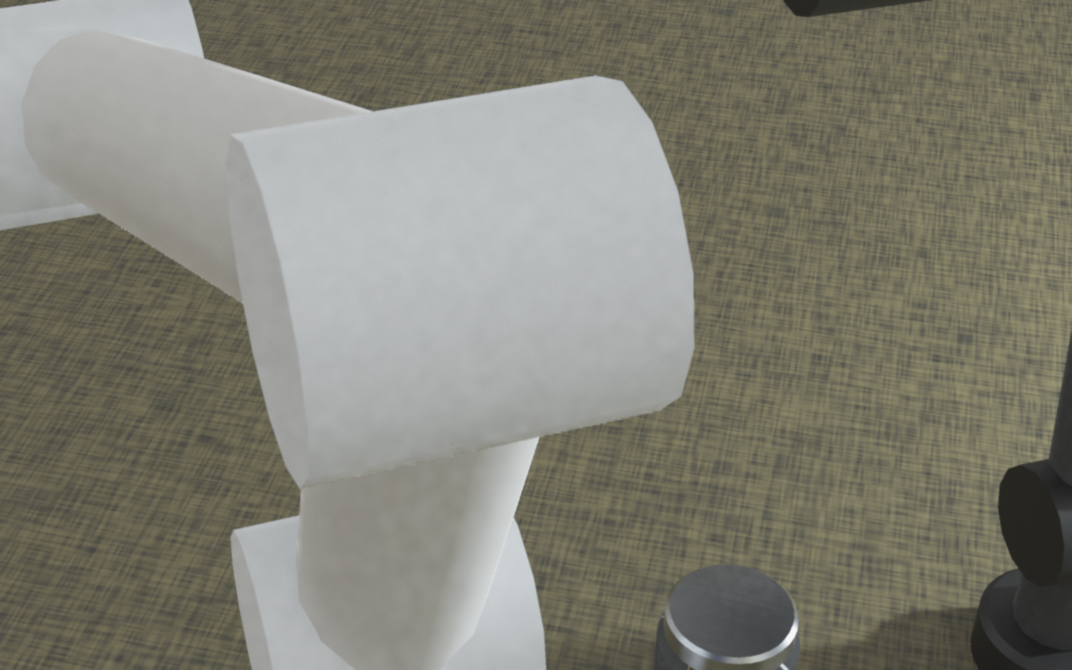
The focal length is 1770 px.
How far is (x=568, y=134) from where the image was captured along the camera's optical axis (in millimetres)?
472

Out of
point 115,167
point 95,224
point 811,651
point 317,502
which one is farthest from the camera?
point 95,224

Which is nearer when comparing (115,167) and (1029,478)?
(115,167)

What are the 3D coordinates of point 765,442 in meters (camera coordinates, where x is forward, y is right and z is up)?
(1.105, 0.143, -0.067)

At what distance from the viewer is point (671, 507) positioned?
3.471 ft

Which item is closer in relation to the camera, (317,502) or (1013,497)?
(317,502)

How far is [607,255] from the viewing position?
1.521 ft

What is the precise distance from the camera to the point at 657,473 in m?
1.081

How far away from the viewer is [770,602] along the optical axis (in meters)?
0.842

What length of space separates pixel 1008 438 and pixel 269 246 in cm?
75.8

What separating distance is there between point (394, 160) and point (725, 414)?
2.263 ft

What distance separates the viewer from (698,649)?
0.819m

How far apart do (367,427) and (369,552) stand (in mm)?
134

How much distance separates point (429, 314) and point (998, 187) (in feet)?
3.171

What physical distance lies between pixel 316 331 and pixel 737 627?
0.436 meters

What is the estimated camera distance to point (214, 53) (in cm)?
146.8

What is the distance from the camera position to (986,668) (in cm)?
95.1

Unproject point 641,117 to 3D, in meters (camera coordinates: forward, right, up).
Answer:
(0.479, 0.028, 0.059)

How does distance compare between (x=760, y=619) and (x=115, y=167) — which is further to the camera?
(x=760, y=619)

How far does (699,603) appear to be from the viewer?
840mm

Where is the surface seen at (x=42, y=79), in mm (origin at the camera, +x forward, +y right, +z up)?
(750, -209, 108)

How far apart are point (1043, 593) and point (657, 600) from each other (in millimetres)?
211

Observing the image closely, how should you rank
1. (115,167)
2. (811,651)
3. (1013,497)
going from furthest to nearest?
1. (811,651)
2. (1013,497)
3. (115,167)
